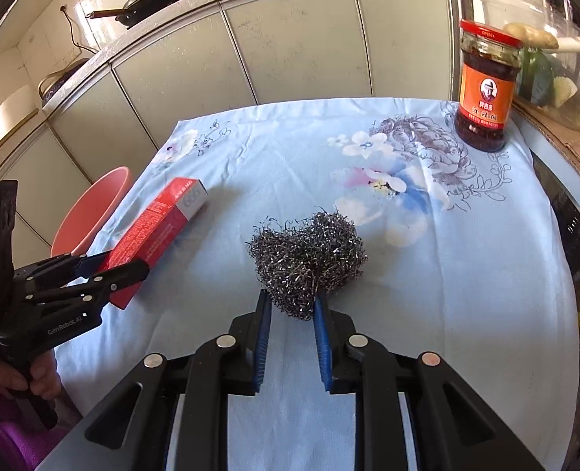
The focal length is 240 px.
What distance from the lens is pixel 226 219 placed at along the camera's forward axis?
0.704ft

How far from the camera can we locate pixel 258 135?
289 mm

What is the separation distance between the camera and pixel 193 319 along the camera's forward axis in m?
0.160

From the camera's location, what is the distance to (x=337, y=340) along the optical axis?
0.262 feet

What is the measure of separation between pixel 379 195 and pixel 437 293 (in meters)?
0.094

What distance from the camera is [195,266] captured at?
0.190 meters

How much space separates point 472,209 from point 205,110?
0.784 meters

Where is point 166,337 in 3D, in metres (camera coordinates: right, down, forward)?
(-0.093, 0.077, 0.155)

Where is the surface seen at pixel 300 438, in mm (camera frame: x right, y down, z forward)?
(6, 111, 98)

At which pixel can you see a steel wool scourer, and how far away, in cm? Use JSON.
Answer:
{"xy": [307, 255], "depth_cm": 12.3}

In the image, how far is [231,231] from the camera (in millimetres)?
204

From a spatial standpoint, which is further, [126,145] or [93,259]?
[126,145]

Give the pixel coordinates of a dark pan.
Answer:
[148,0]

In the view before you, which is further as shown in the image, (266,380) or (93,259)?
(93,259)

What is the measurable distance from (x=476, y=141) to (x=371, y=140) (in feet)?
0.397

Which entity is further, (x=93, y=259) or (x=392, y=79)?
(x=392, y=79)

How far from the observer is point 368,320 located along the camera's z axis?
0.438ft

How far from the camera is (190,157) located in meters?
0.306

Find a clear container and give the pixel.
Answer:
(557,68)

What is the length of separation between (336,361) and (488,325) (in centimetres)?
11.4
